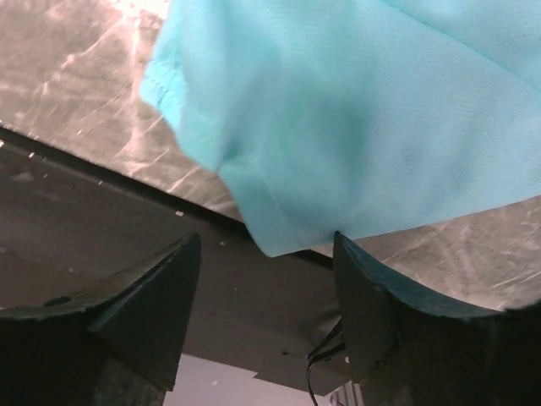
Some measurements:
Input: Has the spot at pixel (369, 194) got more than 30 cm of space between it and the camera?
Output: no
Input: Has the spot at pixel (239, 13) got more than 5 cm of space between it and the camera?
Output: yes
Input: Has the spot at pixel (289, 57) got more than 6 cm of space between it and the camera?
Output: yes
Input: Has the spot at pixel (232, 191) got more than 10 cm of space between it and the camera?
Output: yes
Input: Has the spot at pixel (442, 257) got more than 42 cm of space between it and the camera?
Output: no
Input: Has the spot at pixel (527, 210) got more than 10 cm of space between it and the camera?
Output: yes
